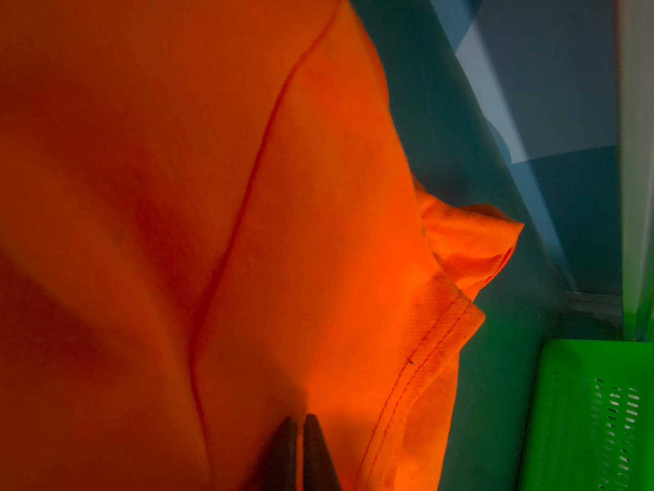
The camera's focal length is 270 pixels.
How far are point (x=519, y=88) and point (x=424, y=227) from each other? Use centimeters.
My estimate is 12.4 cm.

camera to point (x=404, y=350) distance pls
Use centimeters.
About 13.0 cm from the camera.

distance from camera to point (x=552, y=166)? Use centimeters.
23.2 cm from the camera.

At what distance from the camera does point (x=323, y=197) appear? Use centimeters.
The depth is 9.2 cm.

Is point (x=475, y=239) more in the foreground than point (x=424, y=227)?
no

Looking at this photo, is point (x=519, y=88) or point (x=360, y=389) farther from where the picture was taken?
I'd go with point (x=519, y=88).

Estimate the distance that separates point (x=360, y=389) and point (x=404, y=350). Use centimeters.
Best guess: 2.8 cm.

